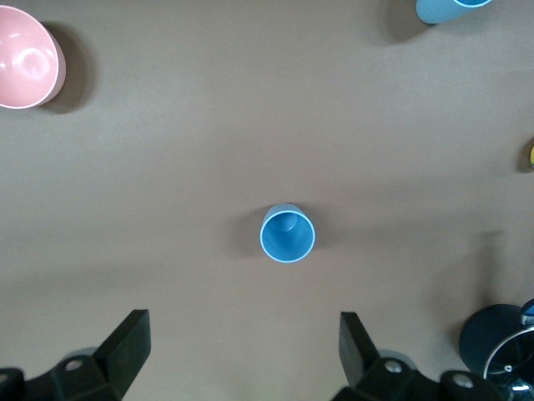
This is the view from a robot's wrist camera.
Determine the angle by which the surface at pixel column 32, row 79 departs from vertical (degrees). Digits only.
83
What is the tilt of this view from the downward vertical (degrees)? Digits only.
12
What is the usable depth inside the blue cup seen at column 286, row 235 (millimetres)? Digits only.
102
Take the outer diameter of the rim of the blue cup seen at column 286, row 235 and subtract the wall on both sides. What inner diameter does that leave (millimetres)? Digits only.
70
